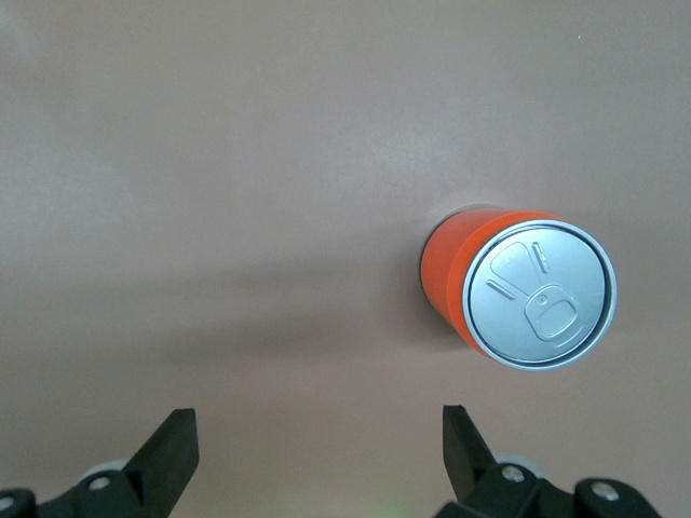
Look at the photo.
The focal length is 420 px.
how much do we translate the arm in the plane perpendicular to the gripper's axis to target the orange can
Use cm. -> 19.5 to the right, then 0.7 up
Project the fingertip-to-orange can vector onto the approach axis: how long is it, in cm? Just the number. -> 27.2
